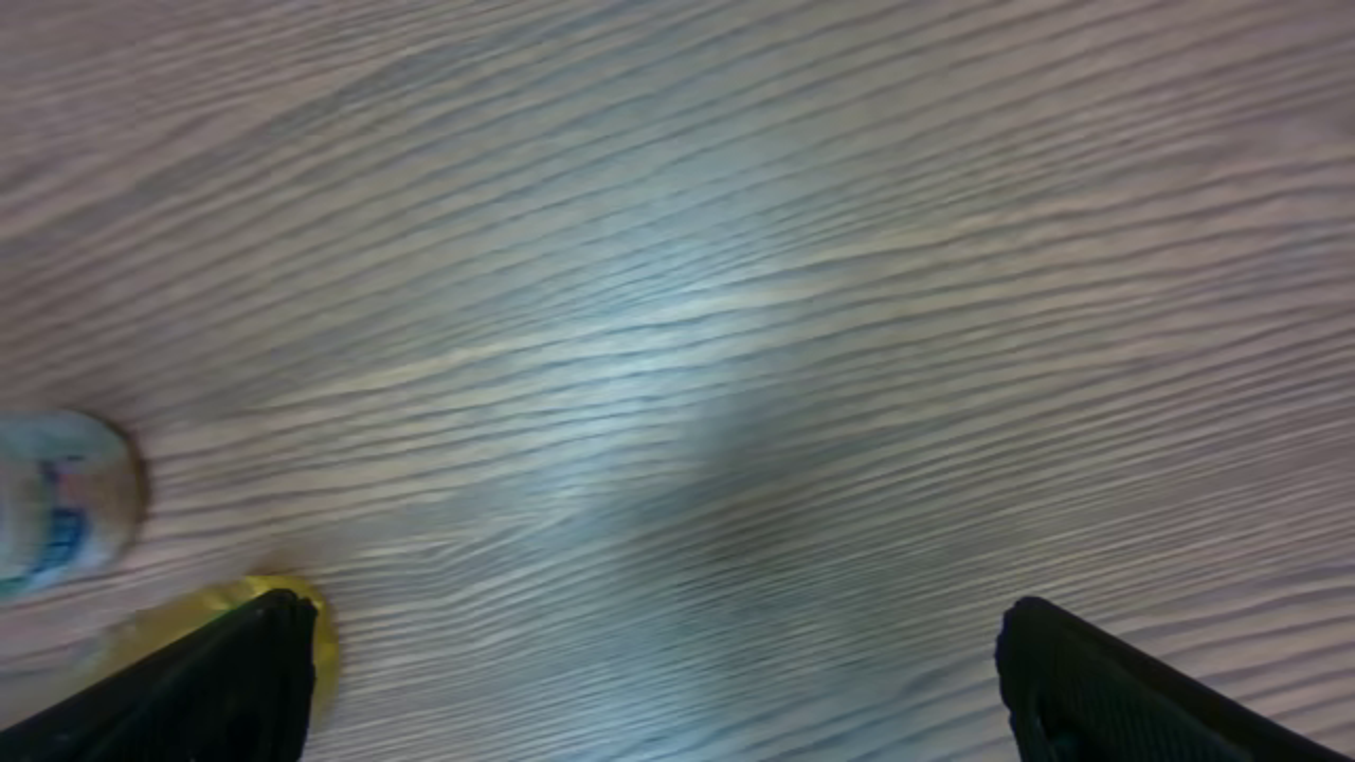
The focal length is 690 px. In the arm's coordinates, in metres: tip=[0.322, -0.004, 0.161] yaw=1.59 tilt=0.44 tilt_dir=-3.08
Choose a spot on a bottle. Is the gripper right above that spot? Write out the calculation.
Bottle: pixel (68, 464)
Going straight down, the gripper lands at: (682, 473)
Error right in the picture ~ -0.216 m
Error up in the picture ~ 0.004 m
Picture right, in the arm's axes = (cos(yaw), sin(yaw)) = (cos(1.59), sin(1.59)) = (-0.019, 1.000)
Picture up, in the arm's axes = (-sin(yaw), cos(yaw)) = (-1.000, -0.019)
Move = error right * picture right + error up * picture up = -0.216 * (-0.019, 1.000) + 0.004 * (-1.000, -0.019) = (0.000, -0.216) m
Goal = tip + move = (0.322, -0.004) + (0.000, -0.216) = (0.322, -0.220) m
Length of the move = sqrt(0.000**2 + (-0.216)**2) = 0.216 m
Lined up (within 0.02 m)? 0.216 >= 0.02, so no
